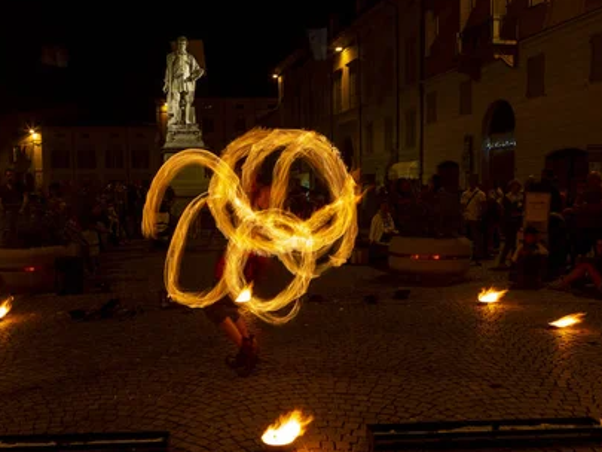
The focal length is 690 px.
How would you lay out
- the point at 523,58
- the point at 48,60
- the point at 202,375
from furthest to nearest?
the point at 48,60 → the point at 523,58 → the point at 202,375

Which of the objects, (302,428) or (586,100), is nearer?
(302,428)

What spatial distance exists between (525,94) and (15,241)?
19.4 meters

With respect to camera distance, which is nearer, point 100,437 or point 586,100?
point 100,437

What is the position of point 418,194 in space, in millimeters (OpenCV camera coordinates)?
(2523, -684, 15142)

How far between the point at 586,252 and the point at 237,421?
32.0ft

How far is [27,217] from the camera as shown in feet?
41.6

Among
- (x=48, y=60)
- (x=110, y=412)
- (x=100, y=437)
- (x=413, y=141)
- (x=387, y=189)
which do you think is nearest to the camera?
(x=100, y=437)

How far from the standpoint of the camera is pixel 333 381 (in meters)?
6.59

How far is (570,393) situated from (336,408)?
2.15 meters

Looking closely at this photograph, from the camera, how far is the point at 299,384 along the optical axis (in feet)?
21.3

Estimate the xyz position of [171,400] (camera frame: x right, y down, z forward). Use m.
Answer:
(-1.14, 1.55, 5.97)

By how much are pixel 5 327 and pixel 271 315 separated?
373 cm

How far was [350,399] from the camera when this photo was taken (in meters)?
6.04

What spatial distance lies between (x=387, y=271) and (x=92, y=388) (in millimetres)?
9474

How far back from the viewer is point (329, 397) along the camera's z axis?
6066mm

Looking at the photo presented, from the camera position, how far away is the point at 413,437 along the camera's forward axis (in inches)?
191

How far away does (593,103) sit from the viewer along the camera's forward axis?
2207cm

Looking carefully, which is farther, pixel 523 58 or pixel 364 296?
pixel 523 58

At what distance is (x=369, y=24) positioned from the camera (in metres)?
39.8

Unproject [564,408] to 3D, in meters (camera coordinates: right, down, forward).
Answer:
(2.19, 1.52, 5.87)

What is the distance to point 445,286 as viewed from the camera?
12.8m

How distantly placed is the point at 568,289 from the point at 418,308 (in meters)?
3.22
